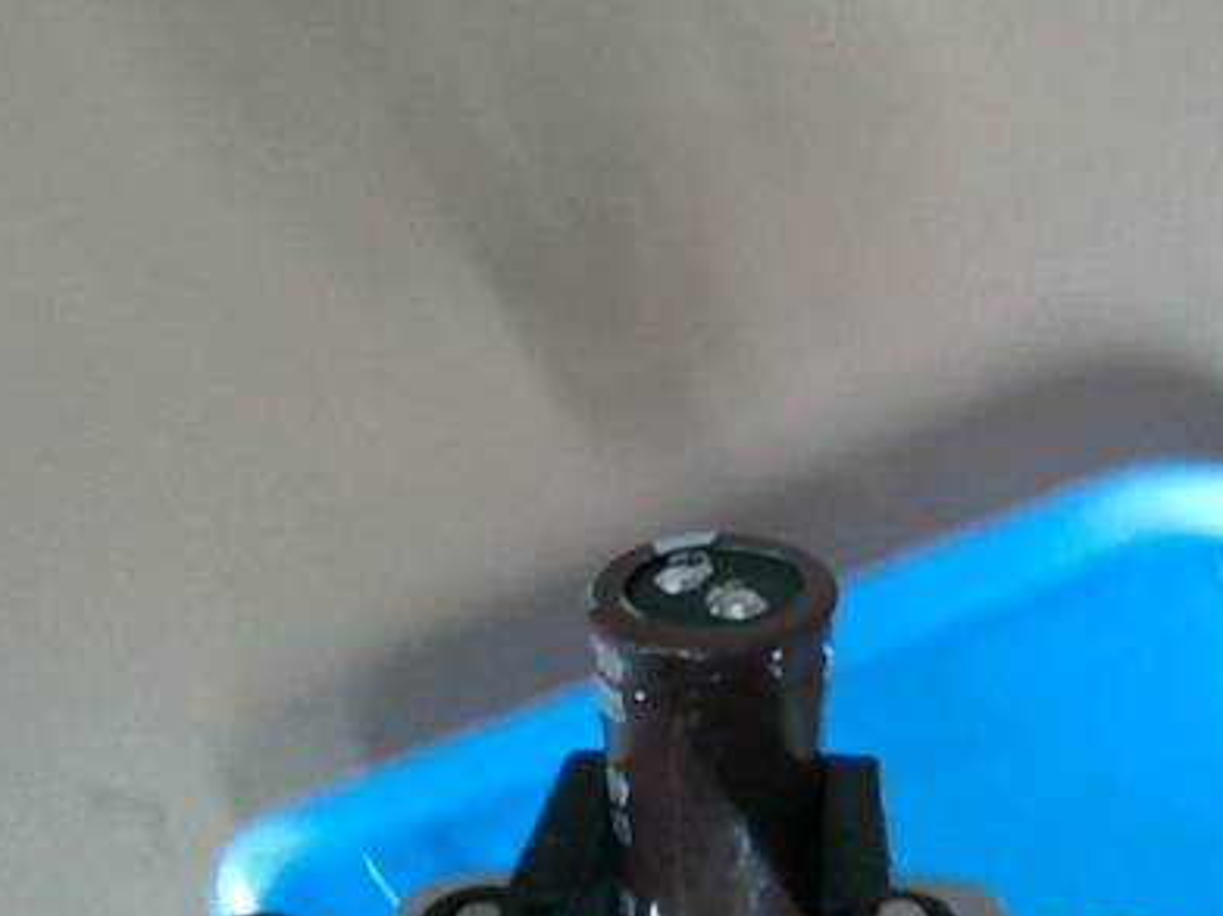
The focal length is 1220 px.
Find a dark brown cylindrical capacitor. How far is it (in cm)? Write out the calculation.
Location: (711, 617)
Endpoints: (611, 797), (817, 804)
Size in the image = sqrt((817 - 611)**2 + (804 - 797)**2) = 206 px
True size ~ 2.4 cm
Distance from the camera = focal length * true size / size in the image = 1220 * 2.4 / 206 = 14.2 cm
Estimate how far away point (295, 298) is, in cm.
25.3
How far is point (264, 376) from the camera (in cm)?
26.0
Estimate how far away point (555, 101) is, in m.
0.232
